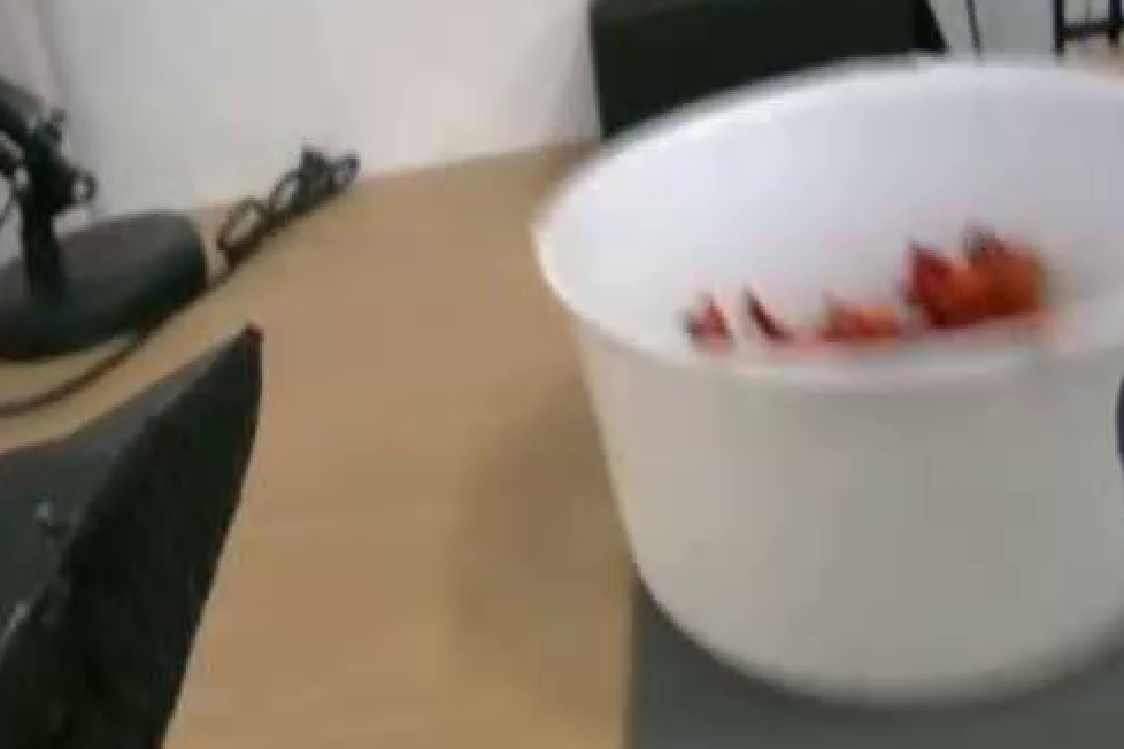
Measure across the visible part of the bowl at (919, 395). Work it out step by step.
Actual span ≈ 21.5 cm
Opposite edges: (900, 64), (938, 697)
Apparent span = √((938 − 900)² + (697 − 64)²) = 634 px
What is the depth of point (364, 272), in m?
0.70
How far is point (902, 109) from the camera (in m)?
0.46
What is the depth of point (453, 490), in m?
0.48
